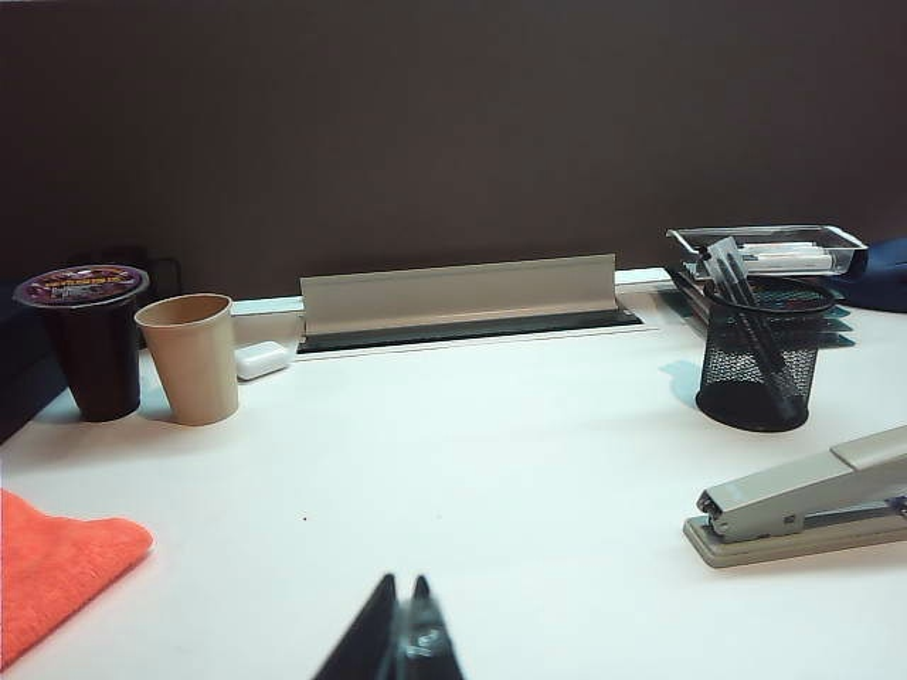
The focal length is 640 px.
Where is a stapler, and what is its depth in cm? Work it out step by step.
Pixel: (836, 499)
Endpoints: (792, 461), (806, 554)
Apparent size = √((806 − 792)² + (554 − 461)²) = 94 px
Actual size ≈ 5.2 cm
Depth = focal length × actual size / apparent size = 640 × 5.2 / 94 = 35.4 cm
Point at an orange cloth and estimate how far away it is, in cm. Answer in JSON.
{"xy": [58, 560], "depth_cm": 35.9}
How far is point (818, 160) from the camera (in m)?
0.79
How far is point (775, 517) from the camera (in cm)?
36.4
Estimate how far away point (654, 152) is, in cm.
75.5
